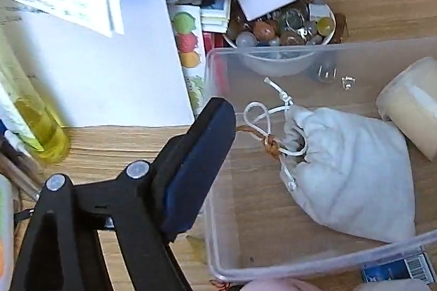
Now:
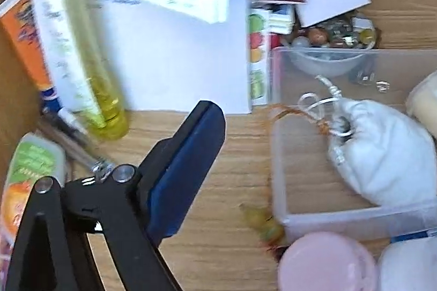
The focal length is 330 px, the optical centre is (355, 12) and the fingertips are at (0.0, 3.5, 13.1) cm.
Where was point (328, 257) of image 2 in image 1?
out of view
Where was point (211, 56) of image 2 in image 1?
[140, 64]
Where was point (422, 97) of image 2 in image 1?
[396, 95]
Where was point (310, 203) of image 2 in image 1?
[261, 234]
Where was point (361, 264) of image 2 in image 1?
out of view
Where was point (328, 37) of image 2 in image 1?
[279, 30]
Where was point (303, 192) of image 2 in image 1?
[254, 221]
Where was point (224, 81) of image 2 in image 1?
[160, 91]
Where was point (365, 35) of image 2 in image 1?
[323, 24]
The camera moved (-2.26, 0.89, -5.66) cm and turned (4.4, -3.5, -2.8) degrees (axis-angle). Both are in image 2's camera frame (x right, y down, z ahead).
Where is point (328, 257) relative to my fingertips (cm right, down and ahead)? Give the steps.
Match in image 1: out of view, so can't triangulate
Depth by eye ≈ 15.6 cm
Right of the camera ≈ -1.6 cm
Down from the camera ≈ 14.6 cm
From the fingertips = (right, down, depth) − fingertips = (-1.6, 14.6, 15.6) − (0.0, 3.5, 13.1) = (-1.6, 11.1, 2.5) cm
Between the fingers? no
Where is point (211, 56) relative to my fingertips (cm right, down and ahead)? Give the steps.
Match in image 1: (140, 64)
Lens distortion: too large to triangulate
Depth by eye ≈ 26.2 cm
Right of the camera ≈ -12.4 cm
Down from the camera ≈ 3.8 cm
From the fingertips = (right, down, depth) − fingertips = (-12.4, 3.8, 26.2) − (0.0, 3.5, 13.1) = (-12.4, 0.3, 13.1) cm
Between the fingers? no
